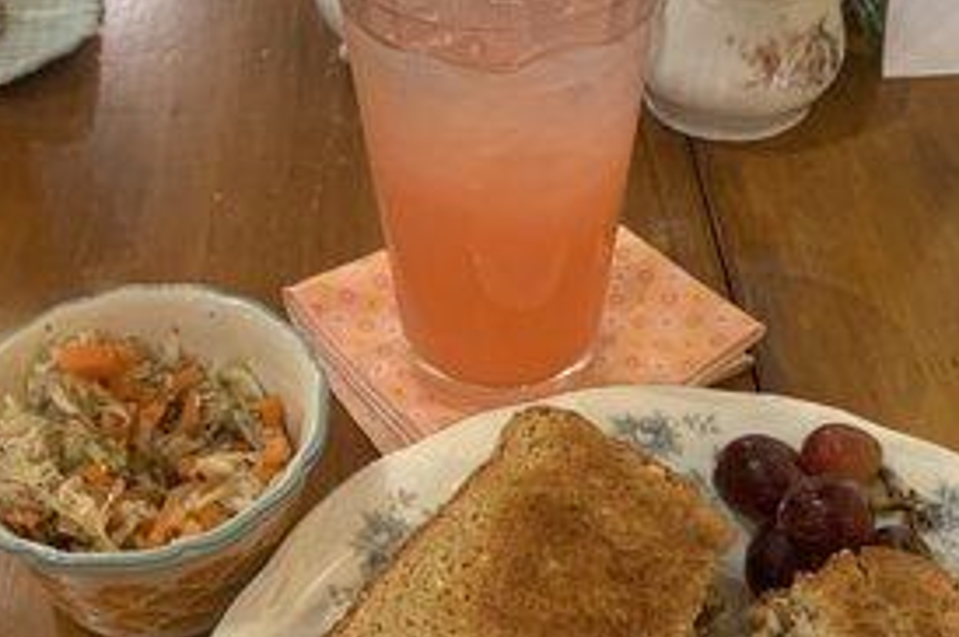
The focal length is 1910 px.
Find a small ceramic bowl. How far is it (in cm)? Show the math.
Pixel: (176, 565)
Endpoints: (64, 610), (239, 299)
Size in pixels = √((239 - 64)² + (610 - 299)²) = 357 px
Real size ≈ 8.6 cm
Depth = focal length × real size / size in pixels = 1910 × 8.6 / 357 = 46.0 cm
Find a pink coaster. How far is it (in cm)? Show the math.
Pixel: (624, 348)
Endpoints: (320, 351), (761, 327)
Size in pixels = √((761 - 320)² + (351 - 327)²) = 442 px
Real size ≈ 12.6 cm
Depth = focal length × real size / size in pixels = 1910 × 12.6 / 442 = 54.4 cm
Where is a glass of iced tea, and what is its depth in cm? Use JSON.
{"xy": [498, 78], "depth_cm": 47.1}
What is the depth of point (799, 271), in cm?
56.8
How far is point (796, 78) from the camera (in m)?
0.58
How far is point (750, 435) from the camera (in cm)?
49.5
